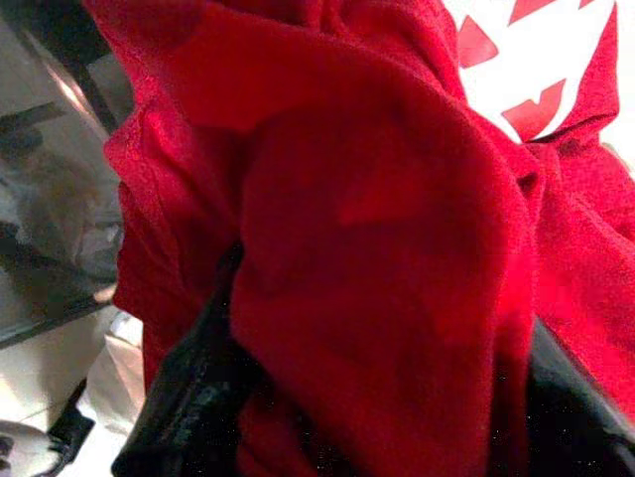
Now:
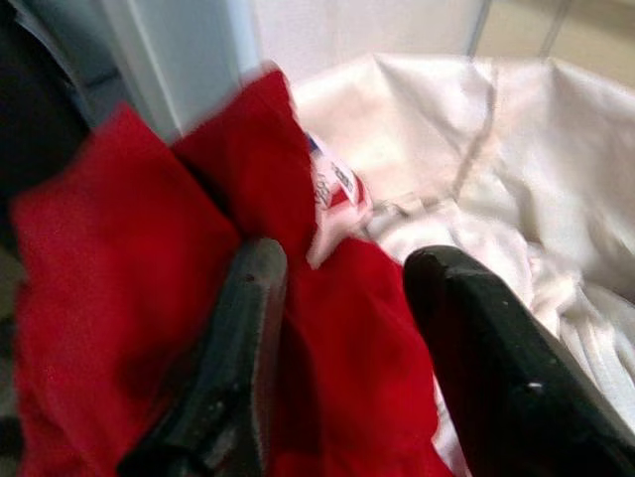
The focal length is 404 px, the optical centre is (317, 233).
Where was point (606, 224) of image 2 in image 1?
out of view
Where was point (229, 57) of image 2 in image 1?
out of view
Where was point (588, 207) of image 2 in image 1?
out of view
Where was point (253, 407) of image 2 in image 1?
on the gripper
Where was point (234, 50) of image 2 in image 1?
out of view
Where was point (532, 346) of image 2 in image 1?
on the gripper
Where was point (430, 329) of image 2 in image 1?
on the gripper
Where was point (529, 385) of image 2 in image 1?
on the gripper
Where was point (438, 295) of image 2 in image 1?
on the gripper
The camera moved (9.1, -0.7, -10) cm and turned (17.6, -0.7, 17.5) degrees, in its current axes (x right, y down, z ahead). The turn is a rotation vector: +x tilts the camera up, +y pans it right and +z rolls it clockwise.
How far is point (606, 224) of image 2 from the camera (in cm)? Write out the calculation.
Same point in image 1: out of view, so can't triangulate
Depth by eye: about 24.1 cm
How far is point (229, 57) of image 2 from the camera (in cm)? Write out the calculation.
Same point in image 1: out of view, so can't triangulate
Depth by eye: about 20.4 cm
